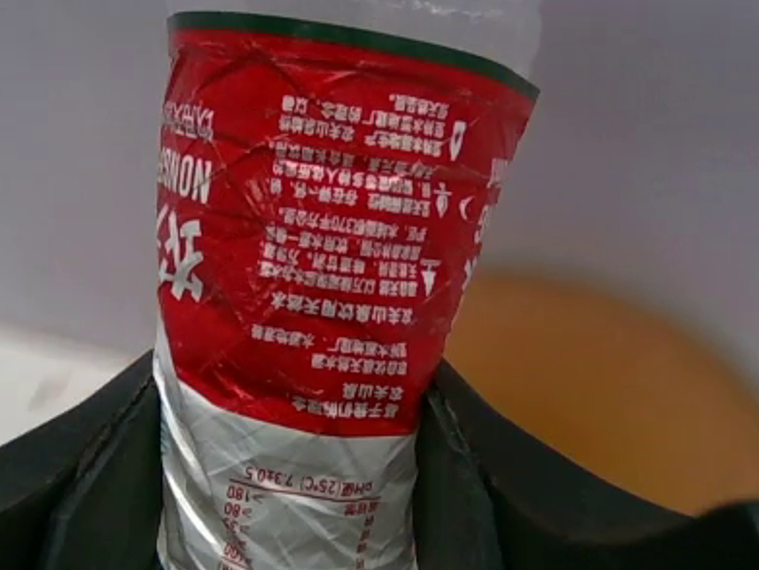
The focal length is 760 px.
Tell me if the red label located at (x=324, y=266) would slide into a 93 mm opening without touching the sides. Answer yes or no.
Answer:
yes
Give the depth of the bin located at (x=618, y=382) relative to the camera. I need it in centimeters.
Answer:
about 41.2 cm
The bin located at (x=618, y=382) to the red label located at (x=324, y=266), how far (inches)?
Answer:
about 14.1 in
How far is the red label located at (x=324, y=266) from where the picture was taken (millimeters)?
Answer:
about 98 mm
